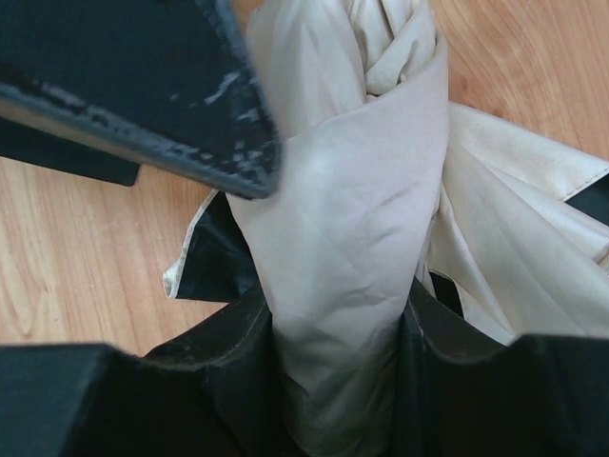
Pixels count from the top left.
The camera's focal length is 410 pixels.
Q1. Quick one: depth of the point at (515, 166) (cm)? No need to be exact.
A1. 13 cm

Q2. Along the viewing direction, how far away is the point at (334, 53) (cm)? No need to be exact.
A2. 9 cm

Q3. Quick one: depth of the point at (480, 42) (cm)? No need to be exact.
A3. 17 cm

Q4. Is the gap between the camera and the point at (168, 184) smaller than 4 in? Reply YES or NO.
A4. NO

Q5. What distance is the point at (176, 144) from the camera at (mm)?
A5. 62 mm

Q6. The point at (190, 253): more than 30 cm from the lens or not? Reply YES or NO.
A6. NO

